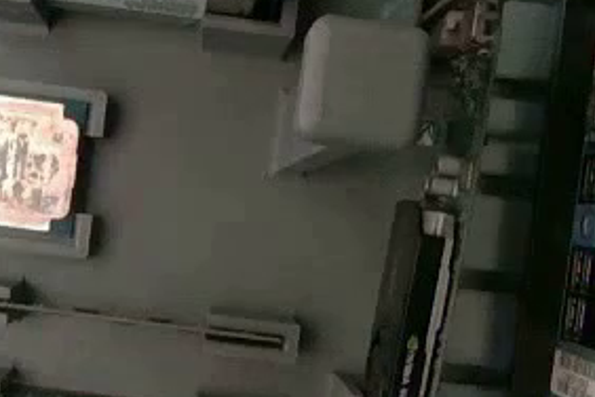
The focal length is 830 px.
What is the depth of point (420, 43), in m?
0.19
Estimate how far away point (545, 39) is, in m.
0.34
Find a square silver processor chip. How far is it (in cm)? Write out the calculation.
Location: (22, 144)
Endpoints: (11, 226), (28, 98)
Size in pixels = √((28 − 11)² + (226 − 98)²) = 129 px
Physical size ≈ 4.9 cm
Distance from the camera = focal length × physical size ÷ size in pixels = 830 × 4.9 ÷ 129 = 31.5 cm
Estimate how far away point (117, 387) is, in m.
0.34
